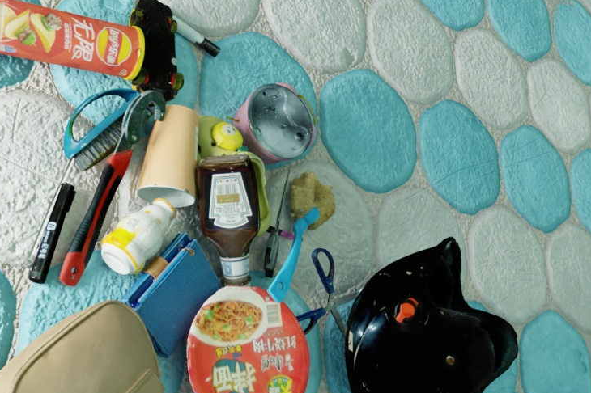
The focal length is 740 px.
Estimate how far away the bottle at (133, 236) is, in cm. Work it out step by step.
Edges: (170, 204), (108, 266)
True size across the line of sight ≈ 11.3 cm
Size in the image = √((170 − 108)² + (266 − 204)²) = 88 px
Distance from the camera = focal length × true size ÷ size in the image = 740 × 11.3 ÷ 88 = 95.0 cm
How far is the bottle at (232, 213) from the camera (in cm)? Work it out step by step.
Edges: (225, 155), (234, 286)
True size across the line of sight ≈ 17.5 cm
Size in the image = √((234 − 225)² + (286 − 155)²) = 131 px
Distance from the camera = focal length × true size ÷ size in the image = 740 × 17.5 ÷ 131 = 98.9 cm
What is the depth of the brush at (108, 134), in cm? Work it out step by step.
Edges: (63, 148), (164, 100)
True size across the line of sight ≈ 14.6 cm
Size in the image = √((164 − 63)² + (148 − 100)²) = 112 px
Distance from the camera = focal length × true size ÷ size in the image = 740 × 14.6 ÷ 112 = 96.5 cm
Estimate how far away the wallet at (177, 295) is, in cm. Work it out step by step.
Edges: (185, 233), (162, 356)
True size across the line of sight ≈ 16.2 cm
Size in the image = √((185 − 162)² + (356 − 233)²) = 125 px
Distance from the camera = focal length × true size ÷ size in the image = 740 × 16.2 ÷ 125 = 95.9 cm
